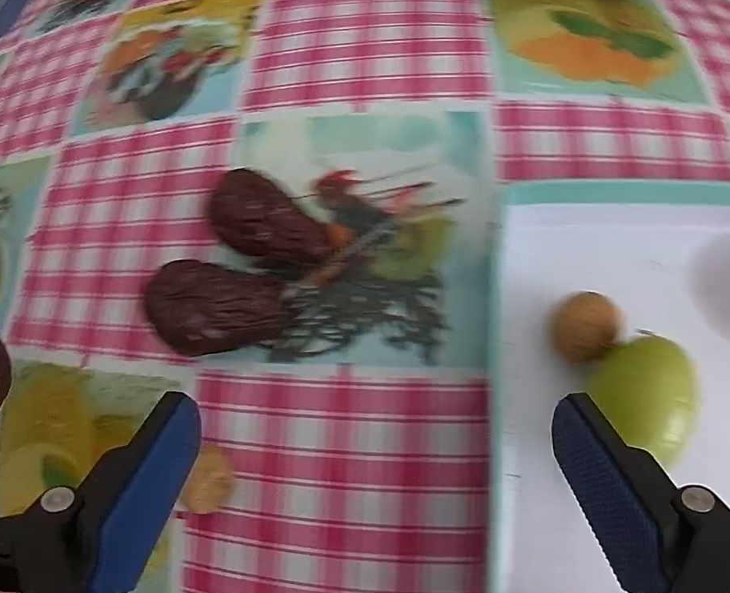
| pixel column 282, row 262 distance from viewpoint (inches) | 7.9 |
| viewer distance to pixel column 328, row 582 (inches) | 6.2 |
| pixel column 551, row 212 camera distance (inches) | 6.9 |
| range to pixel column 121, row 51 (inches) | 10.2 |
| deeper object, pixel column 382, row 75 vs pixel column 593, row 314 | pixel column 382, row 75 |
